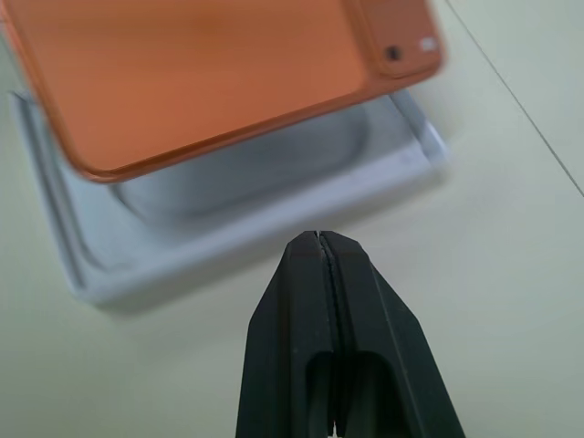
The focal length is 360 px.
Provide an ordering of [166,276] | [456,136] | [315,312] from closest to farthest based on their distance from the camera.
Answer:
[315,312], [166,276], [456,136]

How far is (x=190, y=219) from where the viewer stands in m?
0.17

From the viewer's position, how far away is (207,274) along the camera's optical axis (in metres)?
0.16

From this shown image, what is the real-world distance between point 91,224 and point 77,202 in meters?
0.01

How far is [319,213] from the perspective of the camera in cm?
18.2

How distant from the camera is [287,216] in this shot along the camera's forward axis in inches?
6.99

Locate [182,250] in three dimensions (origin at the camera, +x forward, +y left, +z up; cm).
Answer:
(16.2, 4.7, -1.4)

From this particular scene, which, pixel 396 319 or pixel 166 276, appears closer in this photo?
pixel 396 319

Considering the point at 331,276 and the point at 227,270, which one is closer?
the point at 331,276

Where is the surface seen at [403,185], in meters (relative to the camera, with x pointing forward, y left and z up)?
(0.198, -0.064, 0.018)

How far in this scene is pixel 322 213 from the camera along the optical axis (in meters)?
0.18

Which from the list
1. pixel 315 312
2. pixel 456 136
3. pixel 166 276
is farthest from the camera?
pixel 456 136

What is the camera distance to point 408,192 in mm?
197

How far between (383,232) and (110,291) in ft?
0.43

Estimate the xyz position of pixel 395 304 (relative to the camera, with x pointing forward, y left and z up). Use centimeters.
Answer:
(6.9, -2.1, -1.7)

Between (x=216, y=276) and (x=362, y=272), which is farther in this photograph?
(x=216, y=276)

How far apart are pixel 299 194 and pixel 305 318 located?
124 mm

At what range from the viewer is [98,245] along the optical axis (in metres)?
0.16

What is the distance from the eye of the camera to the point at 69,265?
0.499 feet

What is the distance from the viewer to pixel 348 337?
0.06 m
